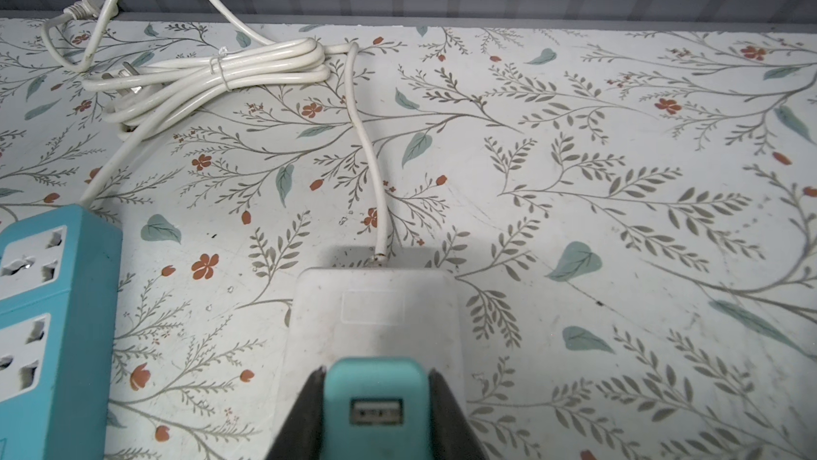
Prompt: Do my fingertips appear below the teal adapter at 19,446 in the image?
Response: No.

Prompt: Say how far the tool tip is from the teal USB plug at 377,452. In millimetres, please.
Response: approx 21 millimetres

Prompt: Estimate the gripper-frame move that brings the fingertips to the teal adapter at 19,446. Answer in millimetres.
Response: You'd move 146 millimetres left, 56 millimetres down and 17 millimetres forward.

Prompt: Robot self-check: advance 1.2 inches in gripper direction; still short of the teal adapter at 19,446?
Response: no

